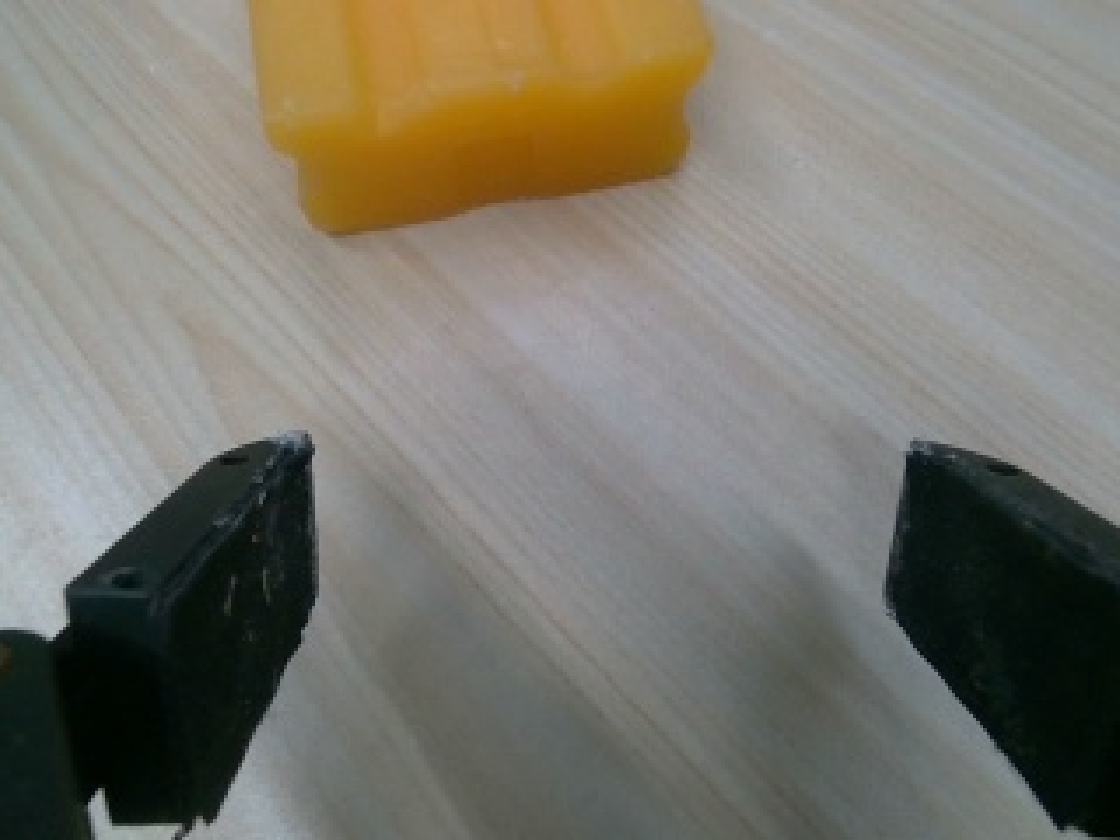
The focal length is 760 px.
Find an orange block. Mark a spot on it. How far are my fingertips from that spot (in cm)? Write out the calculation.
Where the fingertips would meet: at (587, 463), depth ≈ 11.2 cm
Orange block: at (449, 106), depth ≈ 11.6 cm
Forward = object depth - fingertip depth = 11.6 - 11.2 = 0.4 cm
Right of the fingertips ≈ -2.1 cm
Down from the fingertips ≈ -5.4 cm
Total distance = √(forward² + right² + down²) = √(0.4² + (-2.1)² + (-5.4)²) = 5.8 cm
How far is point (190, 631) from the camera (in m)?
0.064
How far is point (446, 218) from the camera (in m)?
0.142
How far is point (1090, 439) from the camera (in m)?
0.125
